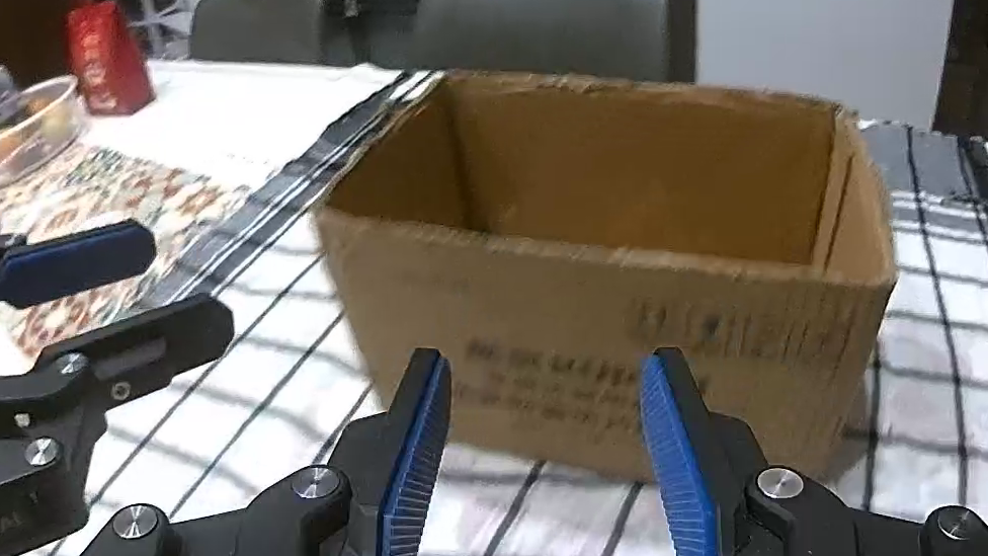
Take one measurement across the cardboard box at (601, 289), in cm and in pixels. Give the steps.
Real span ≈ 20.0 cm
Edges: (589, 467), (616, 82)
Span in the image = √((616 − 589)² + (467 − 82)²) = 386 px
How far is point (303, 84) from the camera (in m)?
0.817
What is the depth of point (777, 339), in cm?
20.8
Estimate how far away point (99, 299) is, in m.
0.440
